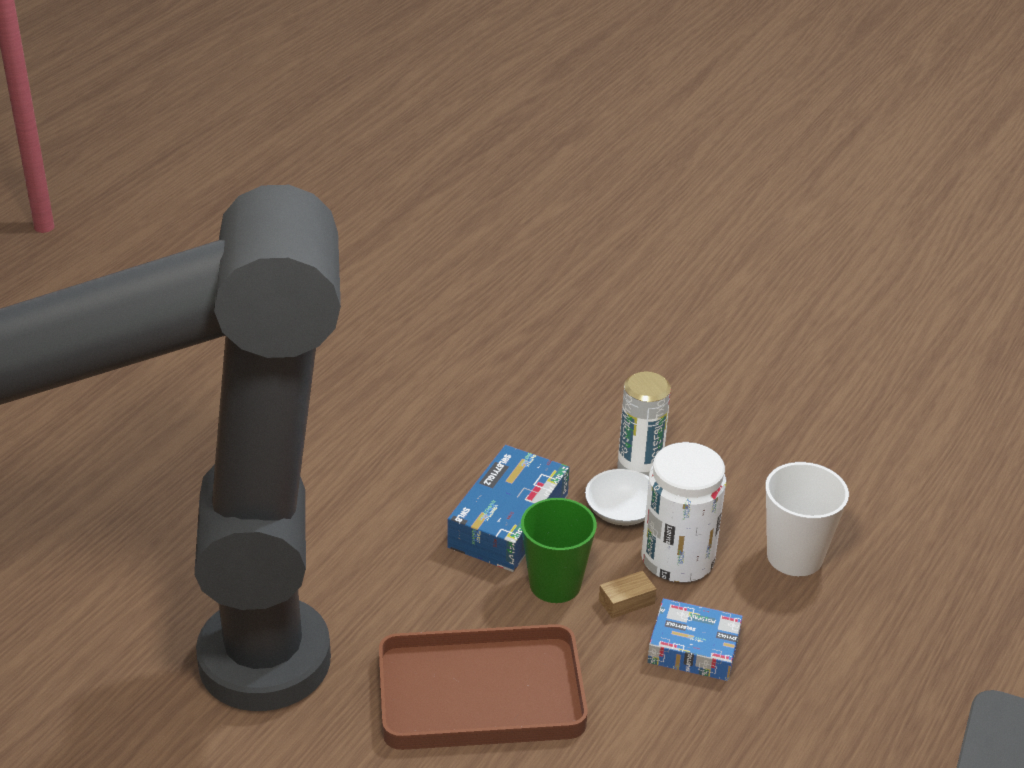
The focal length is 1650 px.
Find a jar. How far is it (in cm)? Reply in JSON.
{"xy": [683, 512], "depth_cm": 174.3}
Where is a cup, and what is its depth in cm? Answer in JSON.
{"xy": [798, 533], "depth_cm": 177.4}
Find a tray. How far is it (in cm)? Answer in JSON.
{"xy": [481, 687], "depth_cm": 168.6}
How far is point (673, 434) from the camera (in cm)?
201.2
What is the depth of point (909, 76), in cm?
274.9
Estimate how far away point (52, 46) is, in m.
2.76
